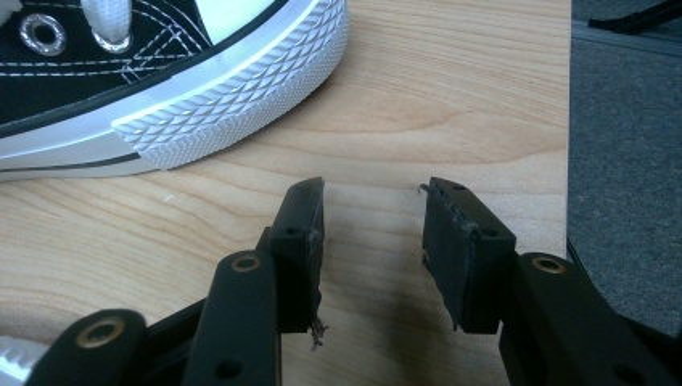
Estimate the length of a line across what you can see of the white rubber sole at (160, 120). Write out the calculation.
True span ≈ 12.0 cm
Opposite edges: (44, 176), (345, 32)
Span in the image = √((345 - 44)² + (176 - 32)²) = 334 px
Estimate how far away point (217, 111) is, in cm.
11.0
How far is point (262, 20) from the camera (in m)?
0.10
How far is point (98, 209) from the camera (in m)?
0.12
